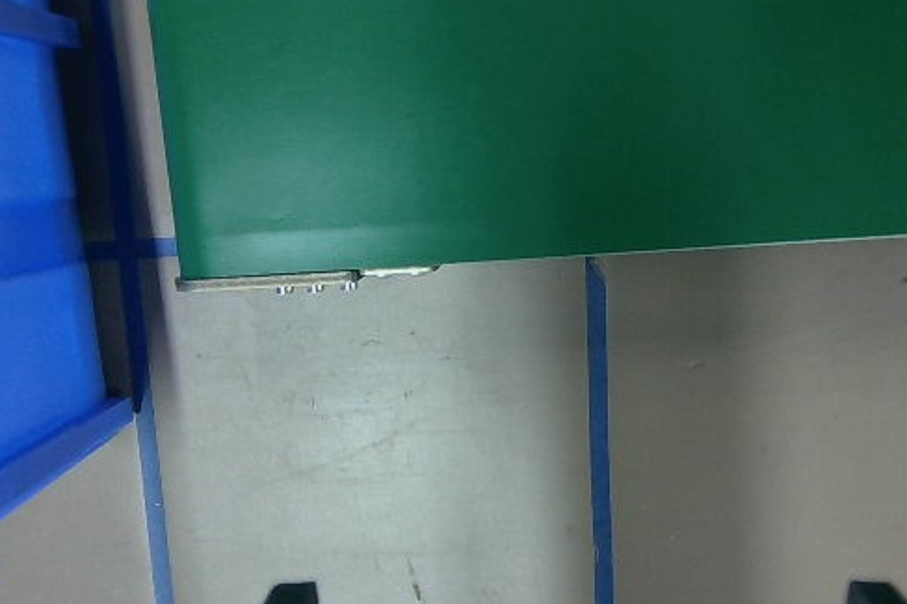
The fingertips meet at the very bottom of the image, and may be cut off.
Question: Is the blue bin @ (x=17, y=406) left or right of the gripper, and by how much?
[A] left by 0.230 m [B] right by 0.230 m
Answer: A

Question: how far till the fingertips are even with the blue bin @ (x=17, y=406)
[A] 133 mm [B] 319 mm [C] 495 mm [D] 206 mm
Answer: D

